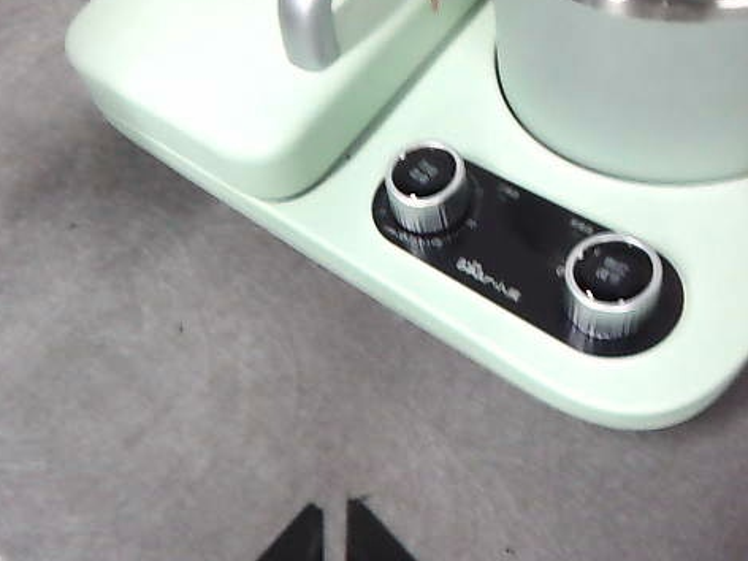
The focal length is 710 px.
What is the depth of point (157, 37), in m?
0.351
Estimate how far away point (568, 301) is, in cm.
26.6
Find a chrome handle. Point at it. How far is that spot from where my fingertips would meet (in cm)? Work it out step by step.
Where the fingertips would meet: at (336, 527), depth ≈ 12.3 cm
Chrome handle: at (309, 41), depth ≈ 30.2 cm
Forward = object depth - fingertip depth = 30.2 - 12.3 = 17.9 cm
Right of the fingertips ≈ -1.0 cm
Down from the fingertips ≈ -16.2 cm
Straight-line distance = sqrt(forward^2 + right^2 + down^2) = sqrt(17.9^2 + (-1.0)^2 + (-16.2)^2) = 24.2 cm
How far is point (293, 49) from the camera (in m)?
0.309
